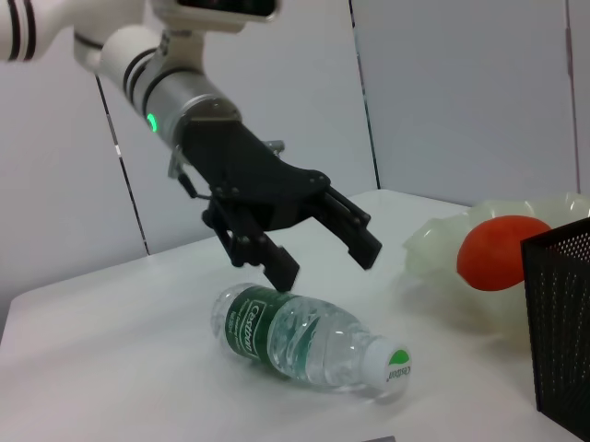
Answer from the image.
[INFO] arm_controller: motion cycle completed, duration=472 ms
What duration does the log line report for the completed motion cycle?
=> The log line reports a duration of 472 ms.
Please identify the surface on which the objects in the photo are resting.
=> The objects are resting on a smooth white tabletop.
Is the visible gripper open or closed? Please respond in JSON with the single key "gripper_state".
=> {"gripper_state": "open"}
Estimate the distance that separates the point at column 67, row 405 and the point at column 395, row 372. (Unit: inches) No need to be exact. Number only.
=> 11
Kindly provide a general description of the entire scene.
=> A robotic arm with a dark two-fingered gripper extends over a clear plastic bottle with a green label, which lies on its side. To the right are a pale, wavy-edged dish, a rounded orange-red object and a black mesh container. Plain light grey panels form the background.
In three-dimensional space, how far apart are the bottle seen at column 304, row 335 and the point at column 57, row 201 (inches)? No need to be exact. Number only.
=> 22
